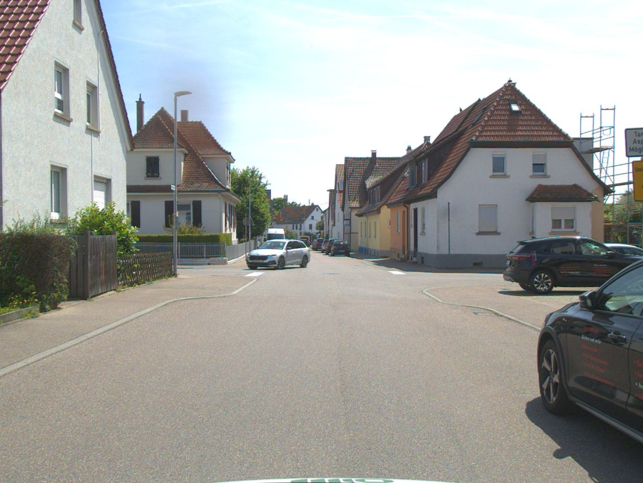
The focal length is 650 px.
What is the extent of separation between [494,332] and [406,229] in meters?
30.9

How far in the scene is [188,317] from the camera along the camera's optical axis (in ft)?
41.2

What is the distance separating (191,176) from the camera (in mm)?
42697

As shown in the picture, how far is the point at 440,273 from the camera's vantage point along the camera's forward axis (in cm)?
2842

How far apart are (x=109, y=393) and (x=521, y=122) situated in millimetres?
31412

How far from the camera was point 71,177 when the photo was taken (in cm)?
1823

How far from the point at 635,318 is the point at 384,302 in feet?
39.6

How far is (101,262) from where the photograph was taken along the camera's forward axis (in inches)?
601

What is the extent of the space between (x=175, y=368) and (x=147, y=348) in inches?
59.6

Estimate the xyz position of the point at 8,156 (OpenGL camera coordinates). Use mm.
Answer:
(-7114, 1838, -14596)

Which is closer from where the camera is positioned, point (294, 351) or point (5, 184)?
point (294, 351)

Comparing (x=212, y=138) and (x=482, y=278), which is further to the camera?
(x=212, y=138)

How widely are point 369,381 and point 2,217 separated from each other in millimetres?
10698

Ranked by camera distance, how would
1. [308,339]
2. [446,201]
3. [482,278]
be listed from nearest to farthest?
[308,339], [482,278], [446,201]

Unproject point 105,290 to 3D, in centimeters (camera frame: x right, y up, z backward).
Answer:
(-522, -113, -1562)

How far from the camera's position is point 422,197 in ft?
120

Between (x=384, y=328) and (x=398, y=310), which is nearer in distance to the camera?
(x=384, y=328)

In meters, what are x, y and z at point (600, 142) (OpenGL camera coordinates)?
(15.17, 5.14, -35.65)

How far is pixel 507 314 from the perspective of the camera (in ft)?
46.8

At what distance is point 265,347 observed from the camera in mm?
9258

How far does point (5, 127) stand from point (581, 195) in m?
27.7

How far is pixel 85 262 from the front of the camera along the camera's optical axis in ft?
47.3

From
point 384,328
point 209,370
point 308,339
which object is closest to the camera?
point 209,370
